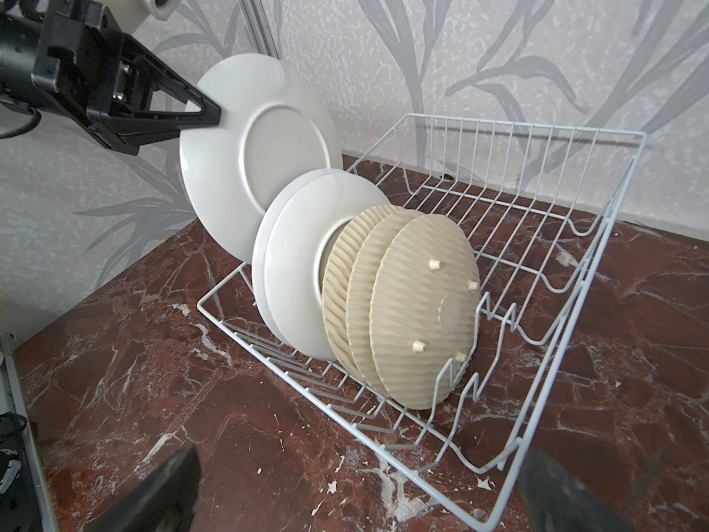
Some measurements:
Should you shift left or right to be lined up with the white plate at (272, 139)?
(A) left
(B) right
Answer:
(A)
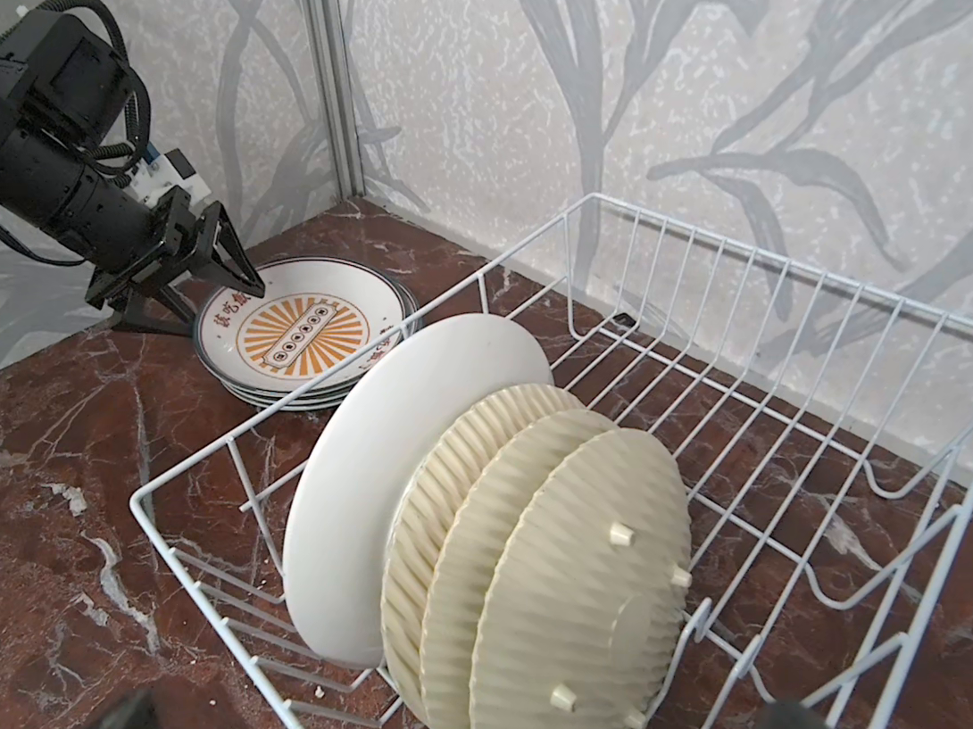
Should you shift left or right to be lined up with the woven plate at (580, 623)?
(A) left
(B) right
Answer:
(B)
